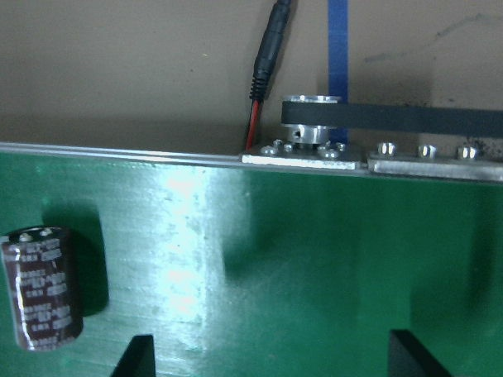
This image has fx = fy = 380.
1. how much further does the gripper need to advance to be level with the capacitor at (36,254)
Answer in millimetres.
13 mm
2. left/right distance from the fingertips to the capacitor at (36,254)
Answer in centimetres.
left: 10.2 cm
